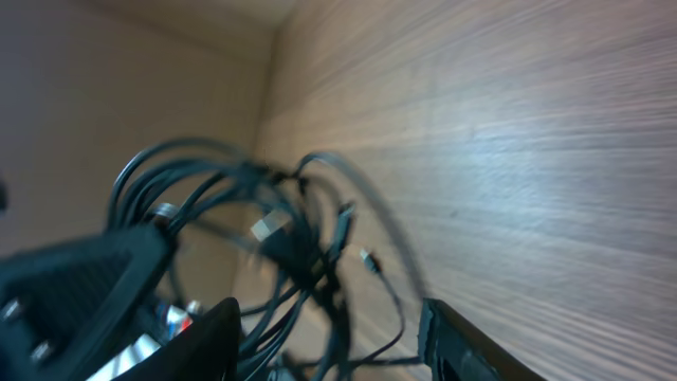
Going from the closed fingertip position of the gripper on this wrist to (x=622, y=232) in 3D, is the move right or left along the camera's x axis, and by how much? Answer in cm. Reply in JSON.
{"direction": "right", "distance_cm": 18.1}

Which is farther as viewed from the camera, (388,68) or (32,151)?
(32,151)

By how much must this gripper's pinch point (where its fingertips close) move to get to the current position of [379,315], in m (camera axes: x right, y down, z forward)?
(0.052, 0.113, 0.308)

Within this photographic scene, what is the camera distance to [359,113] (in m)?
0.51

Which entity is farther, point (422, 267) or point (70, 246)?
point (422, 267)

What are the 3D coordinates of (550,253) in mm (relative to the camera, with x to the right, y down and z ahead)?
(157, 47, 249)

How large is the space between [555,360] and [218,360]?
0.25m

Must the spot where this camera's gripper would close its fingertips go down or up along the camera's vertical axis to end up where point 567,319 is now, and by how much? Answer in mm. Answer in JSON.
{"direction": "down", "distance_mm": 54}

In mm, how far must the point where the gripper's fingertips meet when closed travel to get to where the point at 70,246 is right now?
119

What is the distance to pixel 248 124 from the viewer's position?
949 mm

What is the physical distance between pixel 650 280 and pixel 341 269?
34.3cm

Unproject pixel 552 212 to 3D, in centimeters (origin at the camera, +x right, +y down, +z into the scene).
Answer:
(16.1, 1.7, 25.1)

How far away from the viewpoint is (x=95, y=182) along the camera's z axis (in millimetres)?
782

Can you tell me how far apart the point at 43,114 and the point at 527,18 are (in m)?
0.91

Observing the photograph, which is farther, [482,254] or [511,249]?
[482,254]

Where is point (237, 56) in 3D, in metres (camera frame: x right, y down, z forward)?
(-0.265, -0.361, 0.927)

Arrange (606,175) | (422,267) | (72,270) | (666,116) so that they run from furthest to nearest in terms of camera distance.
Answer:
(422,267)
(606,175)
(666,116)
(72,270)

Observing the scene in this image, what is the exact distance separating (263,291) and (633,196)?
2.162ft

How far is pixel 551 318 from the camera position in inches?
9.49

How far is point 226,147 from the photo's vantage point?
0.92 meters

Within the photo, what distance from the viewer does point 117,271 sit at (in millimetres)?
139

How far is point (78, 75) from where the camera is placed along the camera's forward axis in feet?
2.49

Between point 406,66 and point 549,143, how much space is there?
8.55 inches

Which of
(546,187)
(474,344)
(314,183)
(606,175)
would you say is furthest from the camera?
(314,183)

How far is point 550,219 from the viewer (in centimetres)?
25.2

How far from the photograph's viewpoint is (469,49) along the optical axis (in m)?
0.34

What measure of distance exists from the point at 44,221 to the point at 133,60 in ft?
1.35
